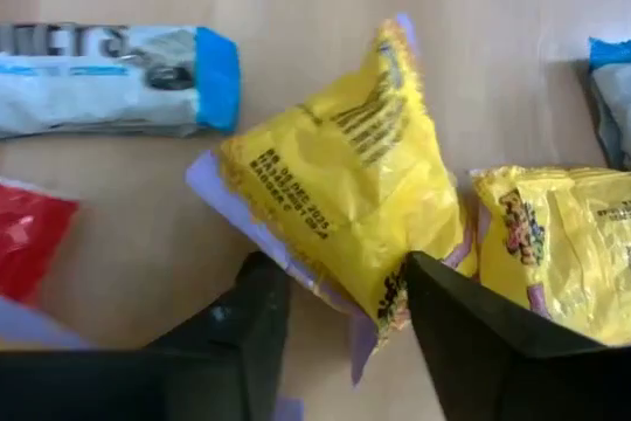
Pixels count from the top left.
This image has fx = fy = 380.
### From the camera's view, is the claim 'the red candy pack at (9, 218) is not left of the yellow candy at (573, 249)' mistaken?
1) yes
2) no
1

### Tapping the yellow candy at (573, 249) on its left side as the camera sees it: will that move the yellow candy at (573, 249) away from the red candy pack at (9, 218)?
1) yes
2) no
1

